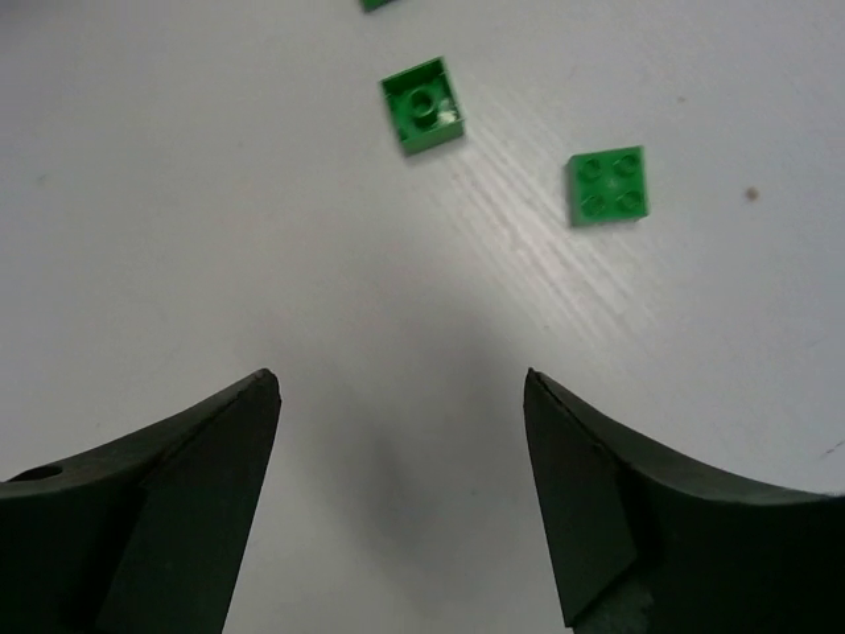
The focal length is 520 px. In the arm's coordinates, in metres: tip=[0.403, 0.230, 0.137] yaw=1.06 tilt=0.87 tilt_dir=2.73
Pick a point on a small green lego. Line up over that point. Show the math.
Small green lego: at (427, 118)
Going straight down, the gripper lands at: (440, 351)
Gap right in the picture ≈ -0.005 m
Gap up in the picture ≈ 0.111 m
Picture right, in the arm's axes = (cos(yaw), sin(yaw)) = (cos(1.06), sin(1.06)) = (0.489, 0.872)
Picture up, in the arm's axes = (-sin(yaw), cos(yaw)) = (-0.872, 0.489)
Move = gap right × picture right + gap up × picture up = -0.005 × (0.489, 0.872) + 0.111 × (-0.872, 0.489) = (-0.099, 0.050) m
Target = tip + move = (0.403, 0.230) + (-0.099, 0.050) = (0.304, 0.280) m
Length of the move = √((-0.099)² + 0.050²) = 0.111 m
Lined up to begin with (within 0.02 m)? 0.111 ≥ 0.02, so no
